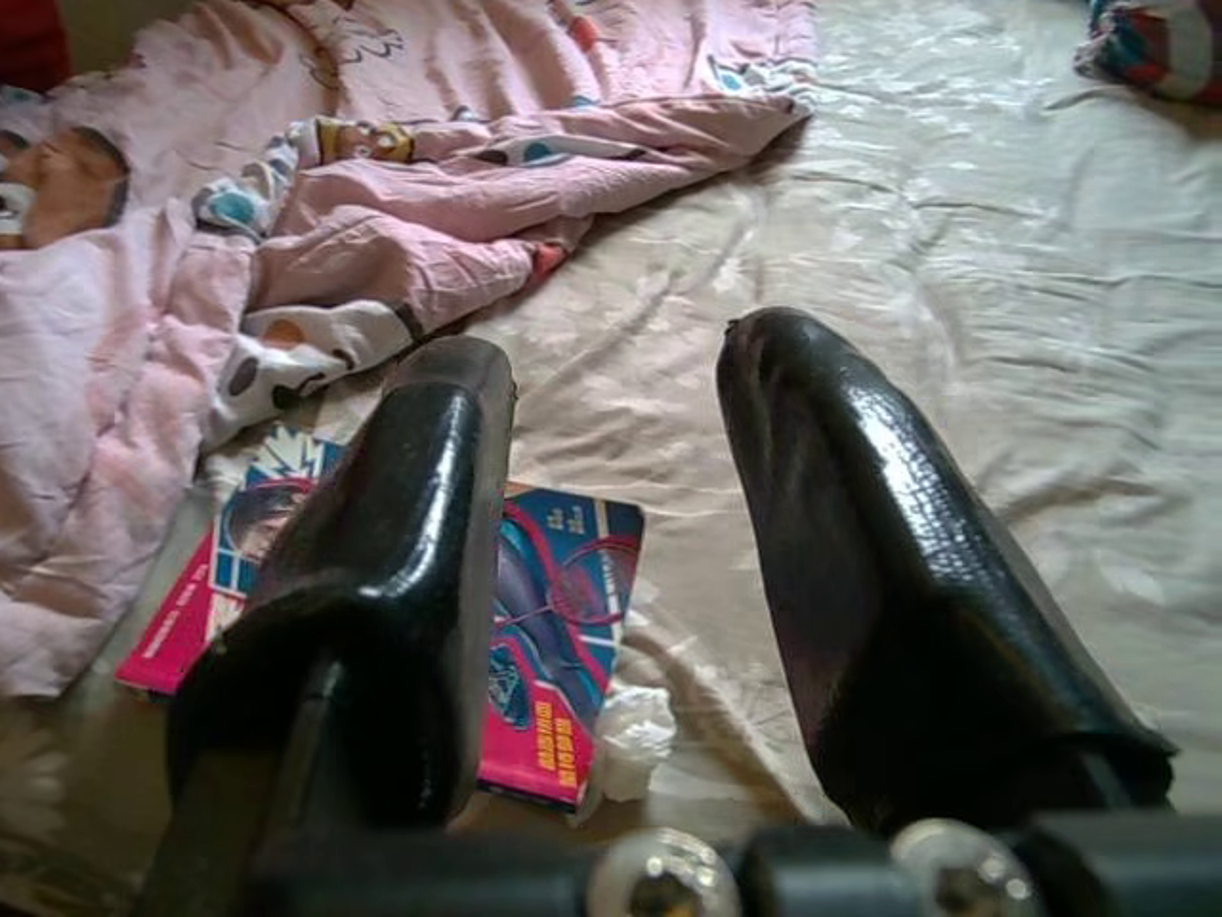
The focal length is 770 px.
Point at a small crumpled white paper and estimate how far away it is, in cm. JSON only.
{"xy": [631, 730], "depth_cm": 31.0}
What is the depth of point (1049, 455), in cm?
46.6
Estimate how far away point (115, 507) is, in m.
0.360
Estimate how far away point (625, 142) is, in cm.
62.1
